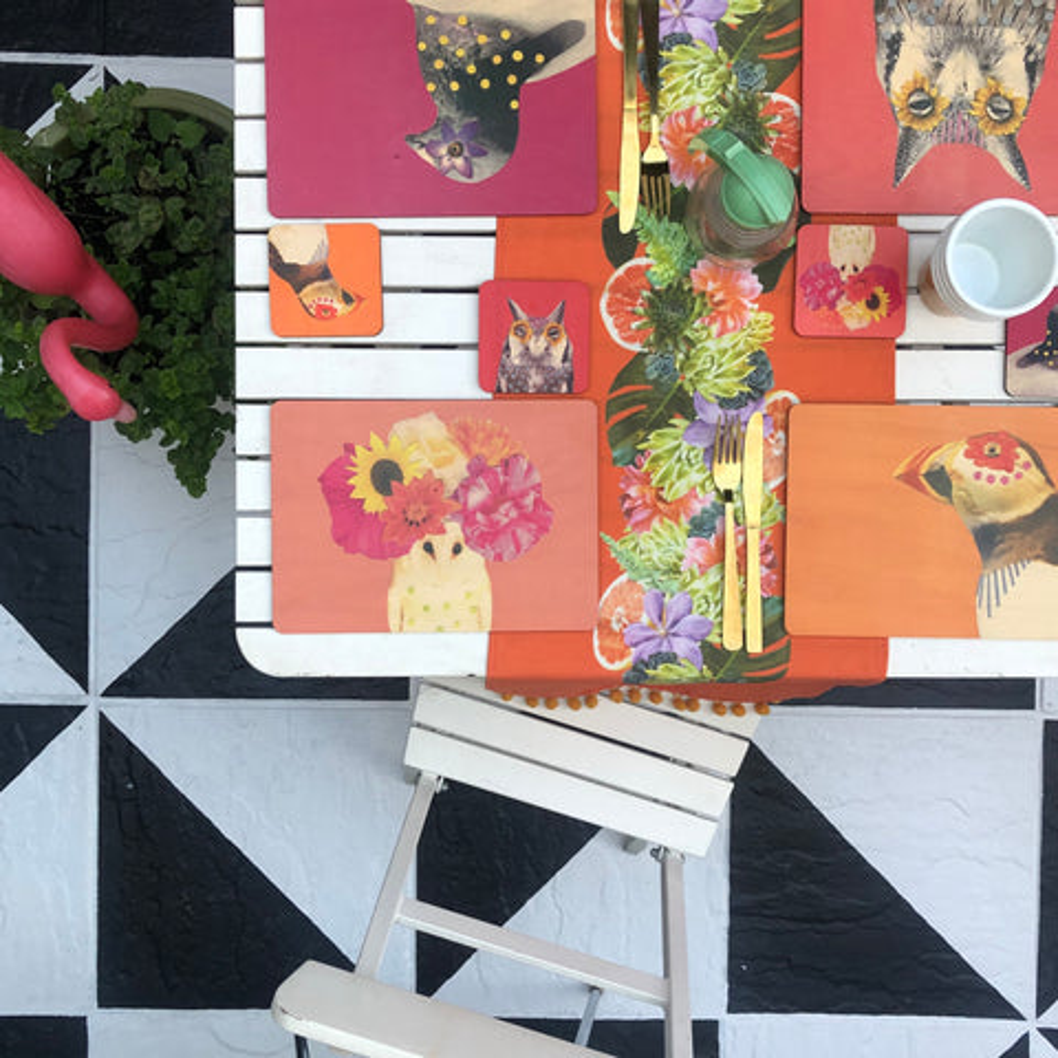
The gold knife at [752, 530] to the gold fork at [730, 552], how far?
0.03 m

Looking at this photo, what's the depth of the placemat with bird print at [433, 516]?
a. 0.41 m
b. 0.75 m
c. 1.37 m
c. 1.37 m

Need to know if pixel [706, 724] is further from the camera than the gold knife at [752, 530].
a. No
b. Yes
b. Yes

